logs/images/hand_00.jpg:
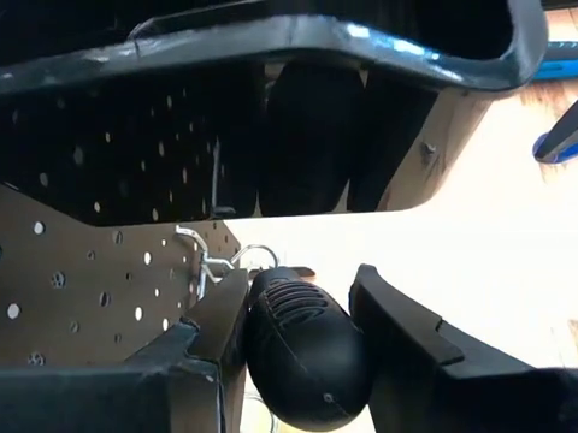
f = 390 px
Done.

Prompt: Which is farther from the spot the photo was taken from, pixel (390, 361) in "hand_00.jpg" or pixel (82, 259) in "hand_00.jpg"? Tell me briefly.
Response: pixel (82, 259) in "hand_00.jpg"

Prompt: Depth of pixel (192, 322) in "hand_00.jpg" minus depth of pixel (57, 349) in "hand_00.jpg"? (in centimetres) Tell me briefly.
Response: Something like -5.5 cm.

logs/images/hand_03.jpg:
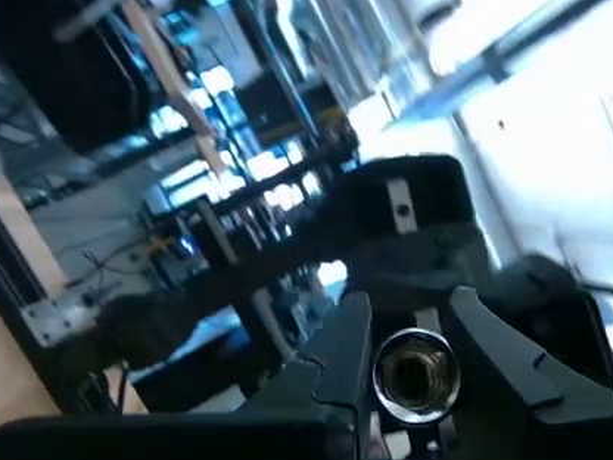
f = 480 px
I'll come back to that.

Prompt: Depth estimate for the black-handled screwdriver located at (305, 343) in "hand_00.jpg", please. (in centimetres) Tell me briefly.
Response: Depth: 8.0 cm.

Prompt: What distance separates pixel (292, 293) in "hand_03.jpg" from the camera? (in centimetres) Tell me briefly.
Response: Around 131.6 cm.

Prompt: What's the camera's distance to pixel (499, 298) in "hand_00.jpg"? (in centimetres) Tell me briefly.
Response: Around 30.3 cm.

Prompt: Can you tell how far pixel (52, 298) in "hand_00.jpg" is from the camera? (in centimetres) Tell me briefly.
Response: Its depth is about 12.5 cm.

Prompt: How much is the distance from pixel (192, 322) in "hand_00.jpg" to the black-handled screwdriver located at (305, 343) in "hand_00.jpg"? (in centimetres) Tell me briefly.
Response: ~2.4 cm

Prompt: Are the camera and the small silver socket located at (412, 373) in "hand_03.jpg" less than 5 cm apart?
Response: No

